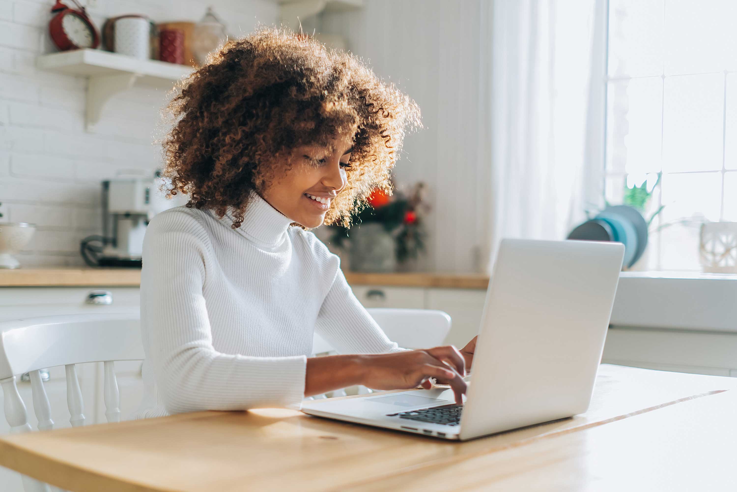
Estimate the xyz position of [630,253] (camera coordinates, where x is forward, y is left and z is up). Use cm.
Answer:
(251, -90, -3)

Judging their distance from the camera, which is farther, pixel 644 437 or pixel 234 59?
pixel 234 59

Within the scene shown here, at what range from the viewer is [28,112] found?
104 inches

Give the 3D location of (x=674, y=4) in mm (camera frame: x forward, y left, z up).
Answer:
(2764, -1161, 914)

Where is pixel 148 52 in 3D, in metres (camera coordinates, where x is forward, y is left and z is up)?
(2.76, 0.83, 0.73)

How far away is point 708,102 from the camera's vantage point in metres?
2.71

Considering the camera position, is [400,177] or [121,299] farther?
[400,177]

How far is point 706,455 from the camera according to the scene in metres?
0.75

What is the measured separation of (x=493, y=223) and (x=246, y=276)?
1988mm

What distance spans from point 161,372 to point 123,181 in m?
1.86

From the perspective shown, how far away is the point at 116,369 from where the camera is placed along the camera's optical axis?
230 cm

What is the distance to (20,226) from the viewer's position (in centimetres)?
233

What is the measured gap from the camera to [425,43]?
3291mm

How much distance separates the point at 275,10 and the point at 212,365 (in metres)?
2.88

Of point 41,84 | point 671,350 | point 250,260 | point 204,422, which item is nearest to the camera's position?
point 204,422

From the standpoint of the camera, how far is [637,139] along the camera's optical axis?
2848mm

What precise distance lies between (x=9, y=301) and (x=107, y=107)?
3.53ft

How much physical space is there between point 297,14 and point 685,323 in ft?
7.38

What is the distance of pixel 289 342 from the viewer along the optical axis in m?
1.19

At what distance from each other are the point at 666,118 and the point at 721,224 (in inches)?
22.0

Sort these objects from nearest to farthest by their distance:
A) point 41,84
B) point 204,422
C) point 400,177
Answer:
1. point 204,422
2. point 41,84
3. point 400,177

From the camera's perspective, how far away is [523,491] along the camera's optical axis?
590 millimetres
